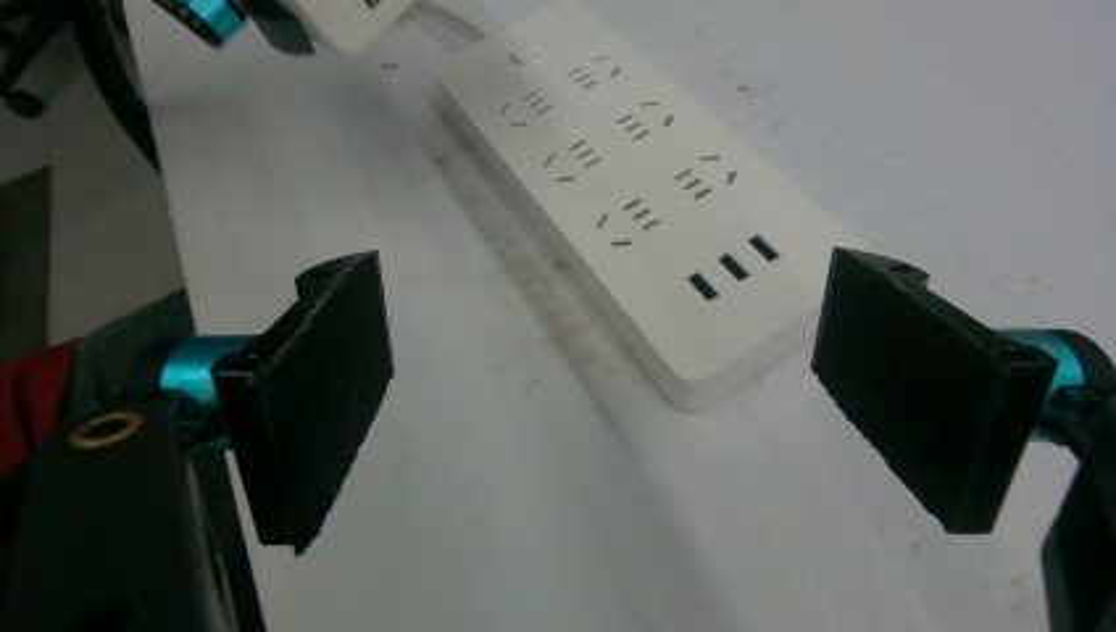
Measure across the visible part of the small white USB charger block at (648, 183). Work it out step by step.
True size ≈ 8.8 cm
Opposite edges: (559, 254), (723, 126)
Size in pixels = √((723 - 559)² + (254 - 126)²) = 208 px
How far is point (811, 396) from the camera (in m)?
0.21
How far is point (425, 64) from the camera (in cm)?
33.4
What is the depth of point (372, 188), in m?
0.29
